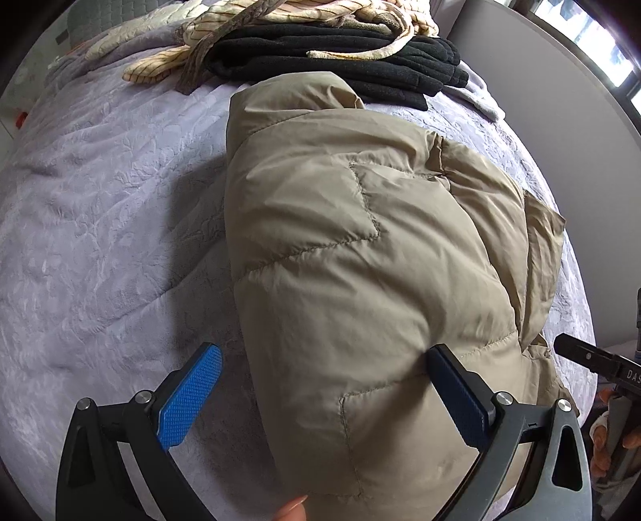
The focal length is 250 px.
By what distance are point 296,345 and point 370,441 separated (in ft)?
0.188

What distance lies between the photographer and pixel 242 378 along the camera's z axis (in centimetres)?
17.1

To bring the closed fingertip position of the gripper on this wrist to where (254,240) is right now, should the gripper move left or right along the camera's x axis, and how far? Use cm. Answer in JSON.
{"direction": "left", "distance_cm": 3.6}

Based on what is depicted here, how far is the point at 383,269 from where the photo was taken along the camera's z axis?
110 millimetres

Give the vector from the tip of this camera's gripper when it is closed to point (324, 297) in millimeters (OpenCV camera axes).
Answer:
(1, -23, -21)

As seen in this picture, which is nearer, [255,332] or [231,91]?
[255,332]

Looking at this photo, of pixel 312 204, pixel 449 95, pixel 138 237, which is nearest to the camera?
pixel 312 204

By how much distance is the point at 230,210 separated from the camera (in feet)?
0.458

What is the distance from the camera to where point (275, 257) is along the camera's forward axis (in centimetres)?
12.1

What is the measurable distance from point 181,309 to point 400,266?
0.559ft

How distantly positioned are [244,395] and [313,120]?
8.10 inches

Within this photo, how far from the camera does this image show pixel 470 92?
0.327 m

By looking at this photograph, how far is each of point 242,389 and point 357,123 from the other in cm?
20.9

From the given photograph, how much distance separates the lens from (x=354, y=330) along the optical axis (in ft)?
0.344

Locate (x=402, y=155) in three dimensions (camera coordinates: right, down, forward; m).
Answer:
(0.054, -0.078, 0.146)

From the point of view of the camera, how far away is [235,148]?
16.1 cm

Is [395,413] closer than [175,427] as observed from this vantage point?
No

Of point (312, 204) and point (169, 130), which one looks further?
point (169, 130)

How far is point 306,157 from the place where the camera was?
0.439 ft

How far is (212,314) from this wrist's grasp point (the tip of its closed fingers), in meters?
0.103

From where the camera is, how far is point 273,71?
26.9 cm

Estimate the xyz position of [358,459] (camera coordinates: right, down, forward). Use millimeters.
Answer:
(17, 87, 89)

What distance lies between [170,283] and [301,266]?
0.472 feet

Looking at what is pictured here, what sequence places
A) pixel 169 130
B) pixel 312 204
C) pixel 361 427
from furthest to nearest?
pixel 169 130 > pixel 312 204 > pixel 361 427

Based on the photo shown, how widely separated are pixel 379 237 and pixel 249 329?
0.270 ft

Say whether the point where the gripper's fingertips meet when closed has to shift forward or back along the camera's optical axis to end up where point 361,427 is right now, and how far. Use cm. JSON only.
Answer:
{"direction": "back", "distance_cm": 3.7}

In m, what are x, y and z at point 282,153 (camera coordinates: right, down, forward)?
(-0.025, -0.072, 0.136)
